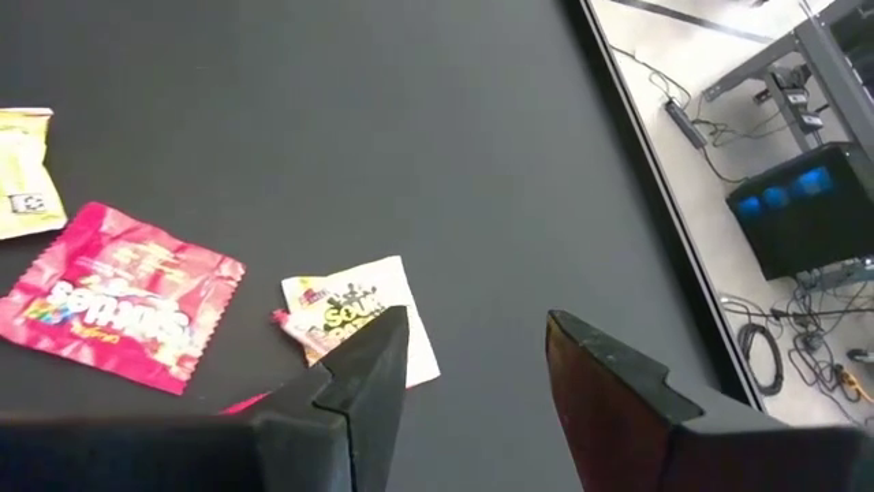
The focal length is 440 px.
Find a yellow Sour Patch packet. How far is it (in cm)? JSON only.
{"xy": [32, 209], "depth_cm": 20.6}
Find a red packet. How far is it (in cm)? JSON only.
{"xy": [114, 305], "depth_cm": 21.2}
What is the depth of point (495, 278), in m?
0.328
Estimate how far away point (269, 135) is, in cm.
28.4
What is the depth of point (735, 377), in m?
0.399
